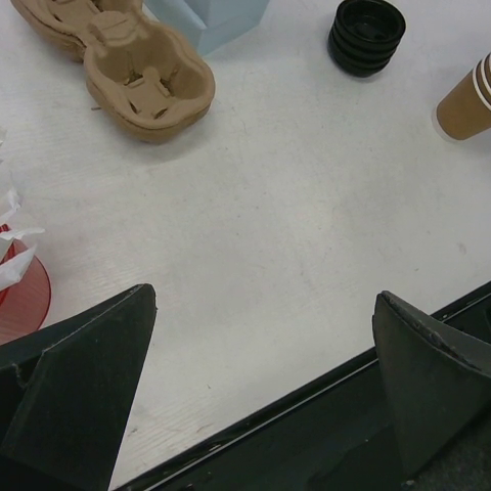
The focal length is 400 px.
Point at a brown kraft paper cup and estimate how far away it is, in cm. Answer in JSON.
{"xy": [463, 117], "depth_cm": 53.2}
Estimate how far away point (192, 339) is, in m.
0.390
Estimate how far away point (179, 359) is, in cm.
38.1
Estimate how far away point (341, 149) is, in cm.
50.7
